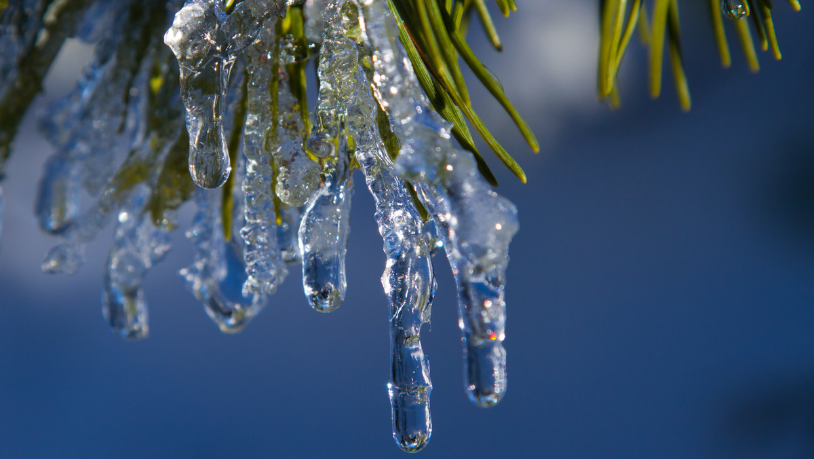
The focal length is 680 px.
How far is the yellow-green pine needle at (492,86) from me, looking through this camera? In mm, please. -> 77 mm
What depth does the camera see the point at (265,279) at? In mm, please. -> 80 mm
Which is further into the scene, the point at (66,17) or the point at (243,11)? -> The point at (66,17)
Estimate how far from the lens the ice-coated pine needle at (260,172) is. In mm, please. -> 76 mm
How far from the camera would you say the frozen droplet at (326,242) is? In mm, please. -> 70 mm
Estimate the distance between the camera and the point at (330,210). In mm, please. -> 70 mm
